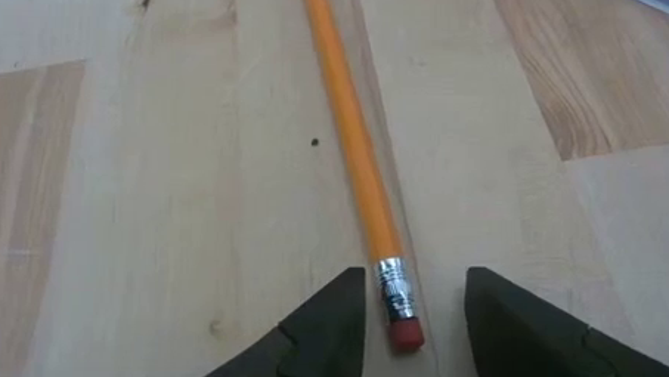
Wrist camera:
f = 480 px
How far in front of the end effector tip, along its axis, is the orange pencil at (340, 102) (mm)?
43 millimetres

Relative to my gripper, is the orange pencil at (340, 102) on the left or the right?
left

